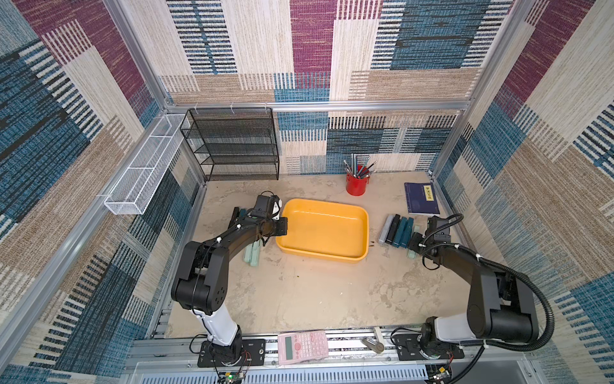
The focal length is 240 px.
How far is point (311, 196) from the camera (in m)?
1.15
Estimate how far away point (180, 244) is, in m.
1.05
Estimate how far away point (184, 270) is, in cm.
49.0
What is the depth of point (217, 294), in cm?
48.2
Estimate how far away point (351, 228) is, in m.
1.03
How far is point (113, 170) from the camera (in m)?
0.70
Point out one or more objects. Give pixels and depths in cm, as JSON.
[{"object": "red pen cup", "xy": [355, 186], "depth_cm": 111.5}, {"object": "white wire mesh basket", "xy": [133, 190], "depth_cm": 72.2}, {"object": "pink calculator", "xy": [297, 345], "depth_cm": 75.1}]
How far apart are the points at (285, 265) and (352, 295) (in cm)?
27.1
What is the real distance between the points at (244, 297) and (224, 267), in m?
0.43
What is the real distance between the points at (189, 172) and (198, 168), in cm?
17.1
